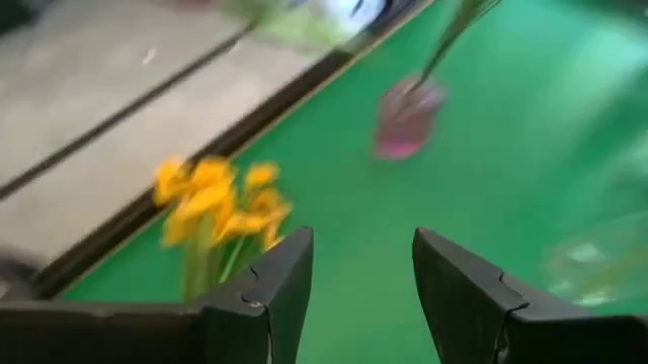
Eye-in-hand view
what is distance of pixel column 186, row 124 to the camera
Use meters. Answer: 1.522
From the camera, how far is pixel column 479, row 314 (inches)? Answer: 2.4
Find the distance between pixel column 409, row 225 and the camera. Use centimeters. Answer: 33.8
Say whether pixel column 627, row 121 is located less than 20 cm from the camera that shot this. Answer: nope
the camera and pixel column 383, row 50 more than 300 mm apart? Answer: yep
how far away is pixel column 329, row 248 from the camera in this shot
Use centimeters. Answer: 32.7
